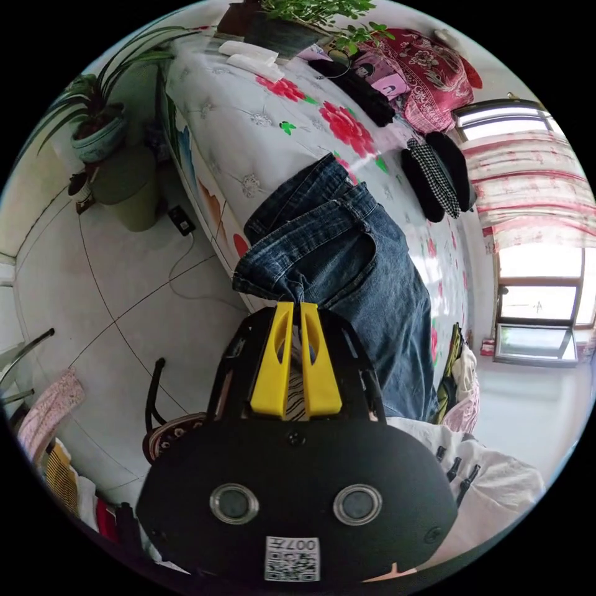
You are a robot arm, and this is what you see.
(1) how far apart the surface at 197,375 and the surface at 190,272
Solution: about 600 millimetres
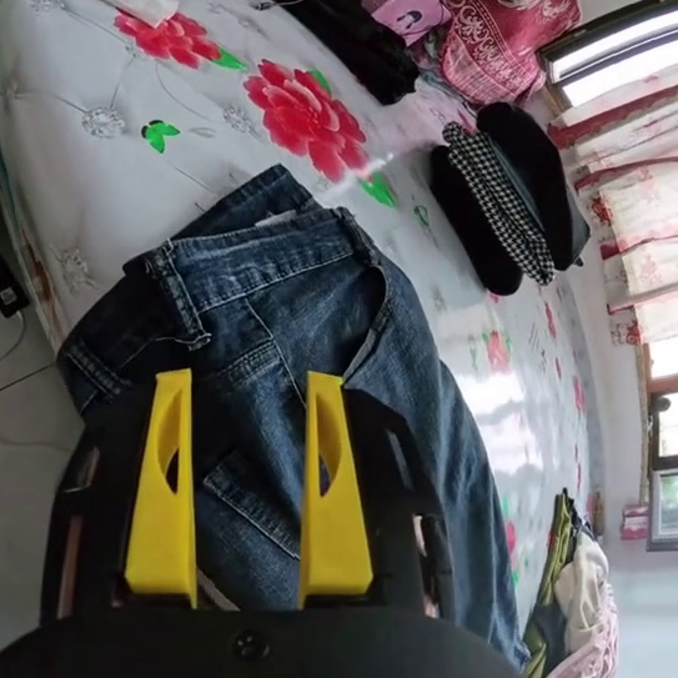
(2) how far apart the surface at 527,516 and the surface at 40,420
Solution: about 1325 millimetres
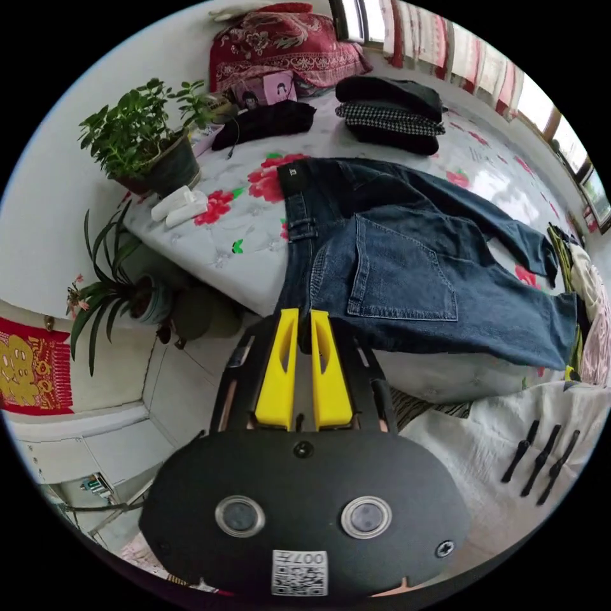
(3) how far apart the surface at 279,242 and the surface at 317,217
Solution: about 100 millimetres
